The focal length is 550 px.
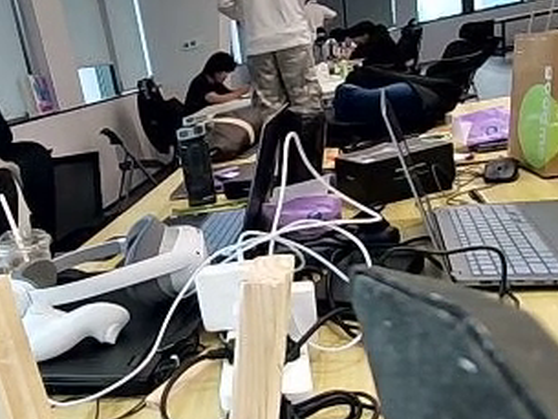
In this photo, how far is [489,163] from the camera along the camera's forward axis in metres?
1.311

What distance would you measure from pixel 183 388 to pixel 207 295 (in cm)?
11.3

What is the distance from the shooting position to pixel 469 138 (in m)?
1.538

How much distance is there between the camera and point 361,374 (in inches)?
23.25

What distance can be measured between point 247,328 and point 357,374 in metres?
0.425

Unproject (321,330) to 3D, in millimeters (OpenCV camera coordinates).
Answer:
(49, 146, 684)

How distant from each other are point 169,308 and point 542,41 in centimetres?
89.9

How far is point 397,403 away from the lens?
0.086 metres

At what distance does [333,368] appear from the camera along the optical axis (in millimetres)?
603

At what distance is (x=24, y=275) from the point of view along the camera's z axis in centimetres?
73.3

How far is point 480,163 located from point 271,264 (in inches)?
51.11

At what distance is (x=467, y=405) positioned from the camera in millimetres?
71

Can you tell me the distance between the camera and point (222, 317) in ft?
2.112

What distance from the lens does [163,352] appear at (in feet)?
2.058

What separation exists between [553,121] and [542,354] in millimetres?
1228

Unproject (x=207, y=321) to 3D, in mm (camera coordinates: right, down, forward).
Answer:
(-84, 134, 655)

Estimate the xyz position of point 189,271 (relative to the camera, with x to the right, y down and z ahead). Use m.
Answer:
(-0.118, 0.083, 0.731)
